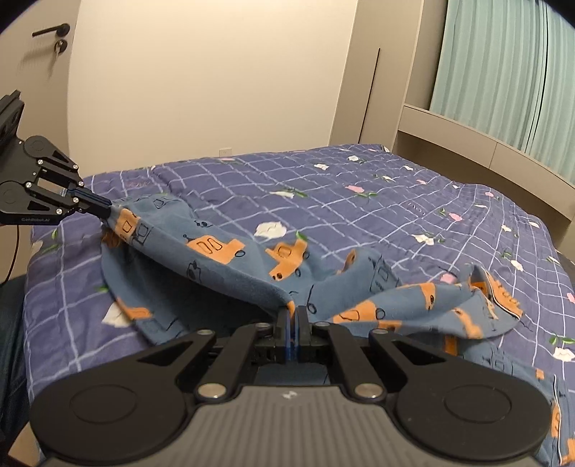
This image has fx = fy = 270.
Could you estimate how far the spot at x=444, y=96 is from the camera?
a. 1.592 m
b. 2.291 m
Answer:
a
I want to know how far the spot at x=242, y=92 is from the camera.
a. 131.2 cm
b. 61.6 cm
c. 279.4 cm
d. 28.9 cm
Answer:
a
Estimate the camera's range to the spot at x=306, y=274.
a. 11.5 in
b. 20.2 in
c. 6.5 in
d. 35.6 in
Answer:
a
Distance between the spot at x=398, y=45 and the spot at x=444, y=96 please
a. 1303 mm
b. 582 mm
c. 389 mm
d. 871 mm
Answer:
b
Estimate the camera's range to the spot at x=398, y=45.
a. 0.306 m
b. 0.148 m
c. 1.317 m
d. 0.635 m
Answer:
c
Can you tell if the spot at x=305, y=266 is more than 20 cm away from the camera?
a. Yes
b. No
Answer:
a
